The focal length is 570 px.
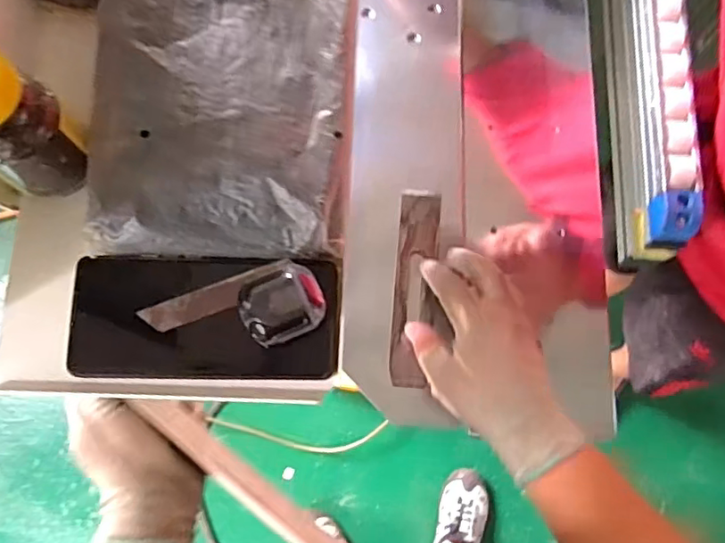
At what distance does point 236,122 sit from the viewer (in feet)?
1.198

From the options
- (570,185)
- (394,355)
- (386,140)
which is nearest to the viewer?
(394,355)

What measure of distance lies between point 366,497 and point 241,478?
1098mm

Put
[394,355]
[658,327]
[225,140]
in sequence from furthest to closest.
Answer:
[658,327]
[394,355]
[225,140]

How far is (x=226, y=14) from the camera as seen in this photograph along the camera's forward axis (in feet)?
1.331

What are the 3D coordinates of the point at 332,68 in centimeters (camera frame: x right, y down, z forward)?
(-1.9, -13.2, 39.0)

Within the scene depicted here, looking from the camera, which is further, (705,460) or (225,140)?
(705,460)

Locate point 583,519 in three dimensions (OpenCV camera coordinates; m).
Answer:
(0.149, 0.168, 0.365)

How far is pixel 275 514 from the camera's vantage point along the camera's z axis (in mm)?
396

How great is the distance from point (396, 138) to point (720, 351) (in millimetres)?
686

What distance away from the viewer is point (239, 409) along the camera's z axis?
1.449m

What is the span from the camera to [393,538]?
1411mm

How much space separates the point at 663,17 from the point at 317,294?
0.551 meters

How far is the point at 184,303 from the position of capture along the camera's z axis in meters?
0.369

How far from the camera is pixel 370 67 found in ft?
3.453

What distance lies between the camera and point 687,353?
85.5 cm

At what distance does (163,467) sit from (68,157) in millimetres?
215

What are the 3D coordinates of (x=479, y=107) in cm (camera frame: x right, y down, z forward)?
(18.9, -25.8, 92.8)

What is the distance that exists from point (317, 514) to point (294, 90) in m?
1.242

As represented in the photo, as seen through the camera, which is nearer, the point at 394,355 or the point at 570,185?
the point at 394,355

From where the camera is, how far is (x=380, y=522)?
1393 mm

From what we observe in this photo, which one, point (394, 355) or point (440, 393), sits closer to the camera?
point (440, 393)

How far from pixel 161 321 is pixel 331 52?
0.679ft
